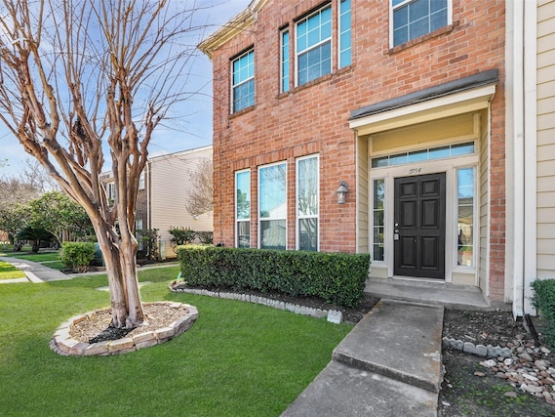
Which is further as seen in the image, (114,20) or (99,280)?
(99,280)

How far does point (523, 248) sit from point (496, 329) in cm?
104

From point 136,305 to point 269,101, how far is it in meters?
4.91

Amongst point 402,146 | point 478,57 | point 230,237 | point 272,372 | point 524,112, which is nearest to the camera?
point 272,372

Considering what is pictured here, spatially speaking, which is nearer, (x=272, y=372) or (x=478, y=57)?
(x=272, y=372)

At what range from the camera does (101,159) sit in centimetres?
431

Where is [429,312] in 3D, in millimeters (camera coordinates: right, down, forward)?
(2089, 1430, 3669)

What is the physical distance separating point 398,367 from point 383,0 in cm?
562

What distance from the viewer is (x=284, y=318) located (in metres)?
4.15

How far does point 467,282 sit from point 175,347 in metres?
4.64

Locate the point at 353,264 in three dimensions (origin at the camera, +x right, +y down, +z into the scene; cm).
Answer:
(118, 85, 416)

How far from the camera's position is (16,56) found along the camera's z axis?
133 inches

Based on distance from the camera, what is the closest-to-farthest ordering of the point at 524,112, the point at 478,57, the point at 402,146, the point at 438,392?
the point at 438,392, the point at 524,112, the point at 478,57, the point at 402,146

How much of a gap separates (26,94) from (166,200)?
12.9 m

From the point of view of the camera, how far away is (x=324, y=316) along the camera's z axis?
4.12m

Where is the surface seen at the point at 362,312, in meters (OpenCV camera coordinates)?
(1.31, 1.59, 4.15)

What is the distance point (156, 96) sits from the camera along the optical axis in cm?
398

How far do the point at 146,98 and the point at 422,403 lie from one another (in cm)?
473

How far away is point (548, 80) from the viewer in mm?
3127

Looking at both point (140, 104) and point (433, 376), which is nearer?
point (433, 376)

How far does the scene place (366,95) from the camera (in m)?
4.91

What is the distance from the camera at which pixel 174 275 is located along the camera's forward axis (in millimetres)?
8953

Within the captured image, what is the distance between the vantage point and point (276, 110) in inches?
245
